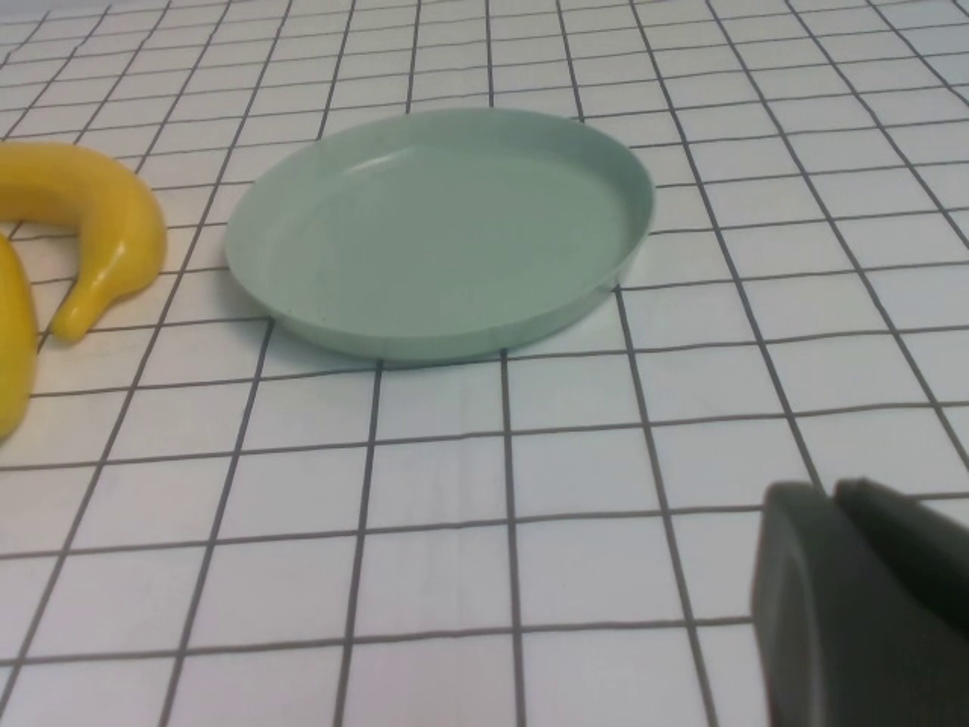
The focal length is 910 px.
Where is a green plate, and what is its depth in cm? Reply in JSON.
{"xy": [439, 235], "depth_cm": 41.1}
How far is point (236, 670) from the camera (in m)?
0.252
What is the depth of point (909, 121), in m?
0.483
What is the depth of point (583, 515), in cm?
28.6
